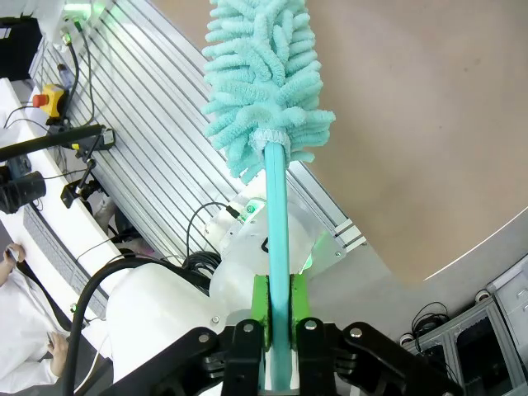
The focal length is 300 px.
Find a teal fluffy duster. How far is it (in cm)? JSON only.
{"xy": [262, 76], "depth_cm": 13.5}
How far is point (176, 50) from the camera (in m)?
0.555
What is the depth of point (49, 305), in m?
0.988
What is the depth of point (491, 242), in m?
1.098
